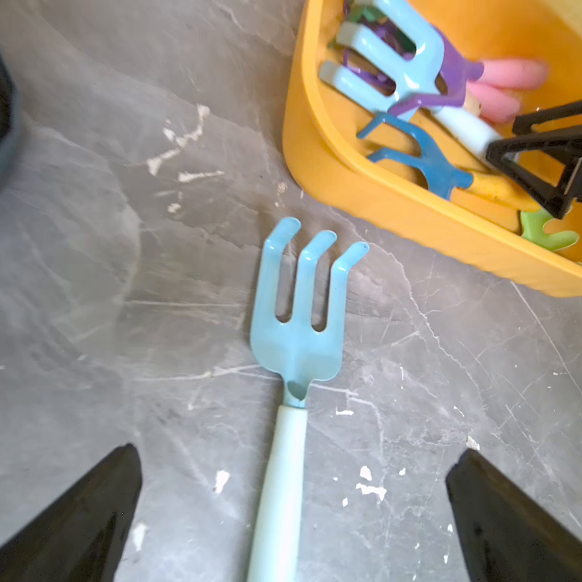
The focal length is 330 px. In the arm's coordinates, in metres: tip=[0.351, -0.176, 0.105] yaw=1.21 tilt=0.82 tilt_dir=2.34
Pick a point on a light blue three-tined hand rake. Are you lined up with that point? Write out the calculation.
Light blue three-tined hand rake: pixel (300, 352)
Going straight down, the gripper lands at: (216, 420)
Error right in the picture ≈ 0.049 m
Error up in the picture ≈ 0.035 m
Picture right, in the arm's axes = (cos(yaw), sin(yaw)) = (cos(1.21), sin(1.21)) = (0.353, 0.936)
Picture up, in the arm's axes = (-sin(yaw), cos(yaw)) = (-0.936, 0.353)
Move = error right × picture right + error up × picture up = 0.049 × (0.353, 0.936) + 0.035 × (-0.936, 0.353) = (-0.015, 0.058) m
New position = tip + move = (0.351, -0.176) + (-0.015, 0.058) = (0.336, -0.118) m
Length of the move = √((-0.015)² + 0.058²) = 0.060 m
Lined up (within 0.02 m)? 0.060 ≥ 0.02, so no
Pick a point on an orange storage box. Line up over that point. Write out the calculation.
Orange storage box: pixel (468, 229)
Going straight down, the gripper lands at: (216, 420)
Error right in the picture ≈ 0.137 m
Error up in the picture ≈ 0.105 m
Picture right, in the arm's axes = (cos(yaw), sin(yaw)) = (cos(1.21), sin(1.21)) = (0.353, 0.936)
Picture up, in the arm's axes = (-sin(yaw), cos(yaw)) = (-0.936, 0.353)
Move = error right × picture right + error up × picture up = 0.137 × (0.353, 0.936) + 0.105 × (-0.936, 0.353) = (-0.050, 0.165) m
New position = tip + move = (0.351, -0.176) + (-0.050, 0.165) = (0.301, -0.011) m
Length of the move = √((-0.050)² + 0.165²) = 0.172 m
Lined up before moving (within 0.02 m)? 0.172 ≥ 0.02, so no
